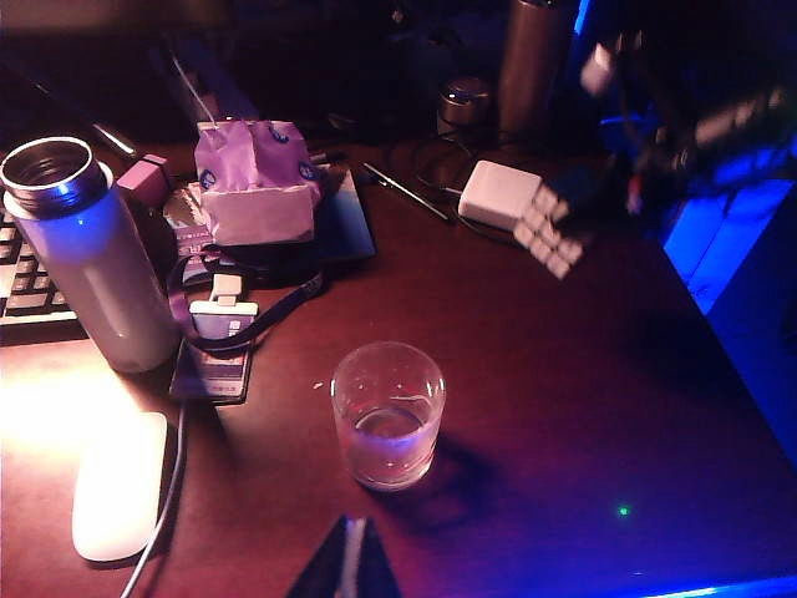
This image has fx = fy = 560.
The left/right gap between the gripper fingers and the white mouse at (118, 484) measures 8 in to the left.
The remaining forward travel before the fingers are even with the white mouse at (118, 484) is 9 in.
To be level with the tall bottle at (87, 256), the gripper must still advance 11 in.
In camera coordinates, the cube at (548, 232) has a depth of 18 in.
The left/right gap between the gripper fingers and the cube at (548, 232) measures 5 in to the right.
